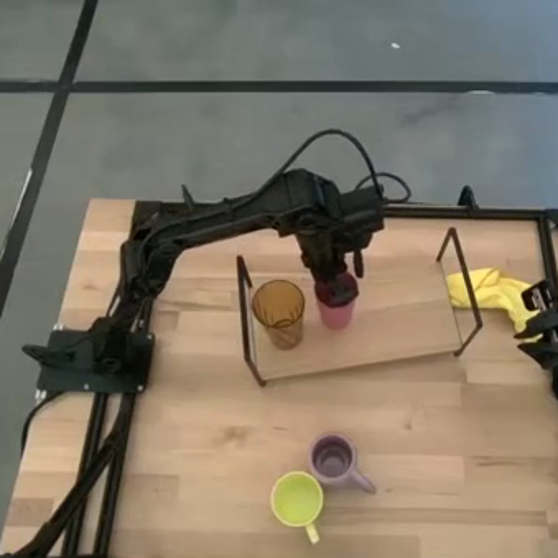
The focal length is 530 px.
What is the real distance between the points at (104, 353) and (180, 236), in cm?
34.6
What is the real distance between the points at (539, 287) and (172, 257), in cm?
55.7
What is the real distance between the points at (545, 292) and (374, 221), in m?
0.31
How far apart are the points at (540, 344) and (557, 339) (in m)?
0.05
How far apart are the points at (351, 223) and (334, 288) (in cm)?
12.0
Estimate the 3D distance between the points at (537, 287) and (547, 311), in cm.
5.0
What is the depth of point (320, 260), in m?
0.81
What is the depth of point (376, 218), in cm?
74.3
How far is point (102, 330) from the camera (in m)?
0.90
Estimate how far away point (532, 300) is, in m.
0.85
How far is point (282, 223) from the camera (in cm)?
68.8
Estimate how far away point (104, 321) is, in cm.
90.1
